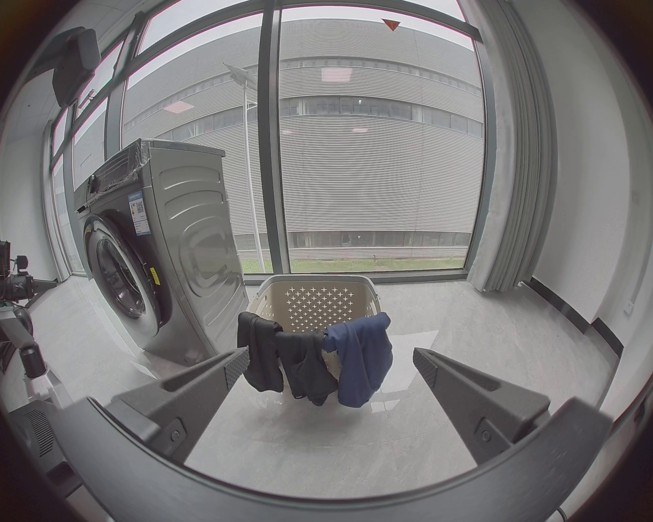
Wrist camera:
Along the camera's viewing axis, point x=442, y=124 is 83.1cm out.
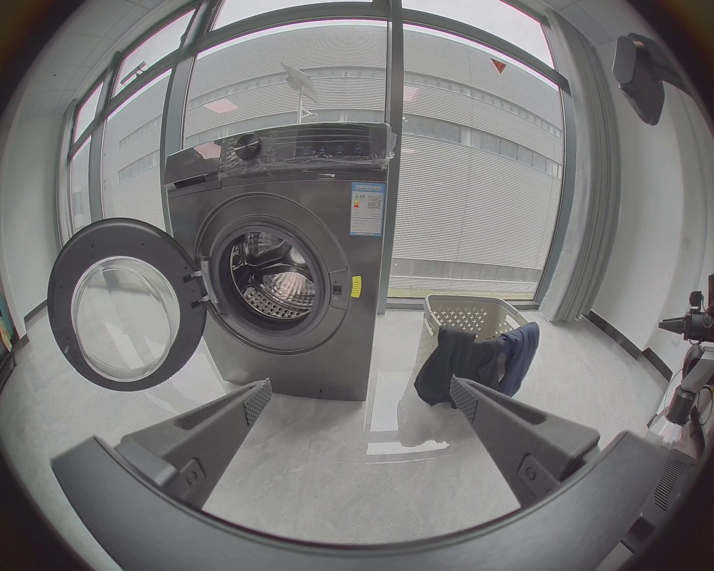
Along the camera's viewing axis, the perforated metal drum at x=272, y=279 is 68.3cm out.
